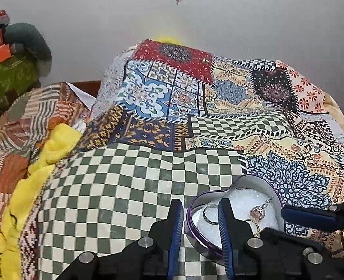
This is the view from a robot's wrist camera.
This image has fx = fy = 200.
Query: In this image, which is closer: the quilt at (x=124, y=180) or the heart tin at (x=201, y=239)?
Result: Looks like the heart tin.
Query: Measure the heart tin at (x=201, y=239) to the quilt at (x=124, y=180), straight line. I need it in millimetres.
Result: That's roughly 102 millimetres.
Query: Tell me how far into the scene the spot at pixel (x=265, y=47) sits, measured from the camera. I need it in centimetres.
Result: 119.5 centimetres or so.
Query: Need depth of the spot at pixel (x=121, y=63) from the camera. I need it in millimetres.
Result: It's 495 millimetres away.
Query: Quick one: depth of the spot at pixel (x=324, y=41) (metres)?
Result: About 1.068 metres.
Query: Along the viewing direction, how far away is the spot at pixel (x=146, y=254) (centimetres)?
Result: Looks like 7.2 centimetres.
